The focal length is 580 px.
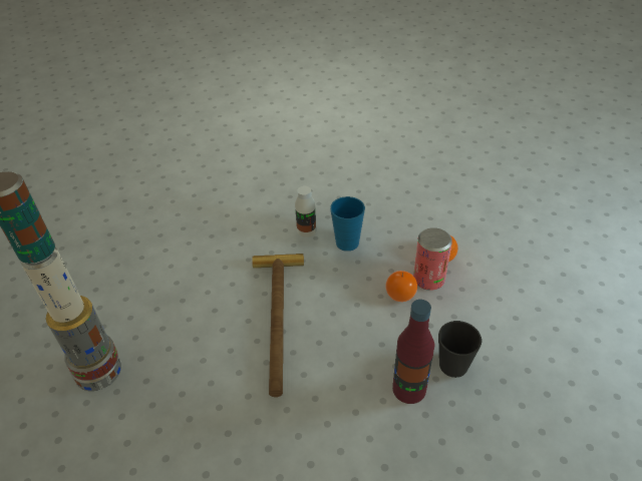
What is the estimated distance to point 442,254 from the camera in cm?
112.5

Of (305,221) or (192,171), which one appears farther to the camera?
(192,171)

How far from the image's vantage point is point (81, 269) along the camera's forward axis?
1274mm

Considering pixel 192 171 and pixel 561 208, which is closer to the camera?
pixel 561 208

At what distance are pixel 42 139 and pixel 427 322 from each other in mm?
1273

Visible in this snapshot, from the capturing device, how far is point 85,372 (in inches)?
39.64

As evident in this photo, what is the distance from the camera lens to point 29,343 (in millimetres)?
1135

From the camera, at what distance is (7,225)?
79.2 centimetres

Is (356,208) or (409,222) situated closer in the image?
(356,208)

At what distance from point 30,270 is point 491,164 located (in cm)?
110.3

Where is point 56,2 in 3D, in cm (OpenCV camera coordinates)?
(-105.9, -95.5, 233.3)

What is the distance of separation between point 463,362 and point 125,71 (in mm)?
1477

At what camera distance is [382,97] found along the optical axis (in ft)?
5.728

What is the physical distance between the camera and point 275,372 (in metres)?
1.042

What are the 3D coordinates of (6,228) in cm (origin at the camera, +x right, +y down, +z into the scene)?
(-43.0, -1.6, 79.7)

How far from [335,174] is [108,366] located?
0.728 metres

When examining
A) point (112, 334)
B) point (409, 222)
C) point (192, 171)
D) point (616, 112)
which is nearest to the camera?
point (112, 334)

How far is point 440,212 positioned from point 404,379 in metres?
0.518

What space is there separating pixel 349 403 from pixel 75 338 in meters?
0.474

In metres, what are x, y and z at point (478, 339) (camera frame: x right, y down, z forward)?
(0.275, 0.172, 1.015)

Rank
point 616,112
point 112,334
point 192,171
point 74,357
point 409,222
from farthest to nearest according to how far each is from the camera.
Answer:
1. point 616,112
2. point 192,171
3. point 409,222
4. point 112,334
5. point 74,357

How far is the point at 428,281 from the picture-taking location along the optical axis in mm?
1178

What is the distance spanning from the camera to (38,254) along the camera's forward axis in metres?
0.837
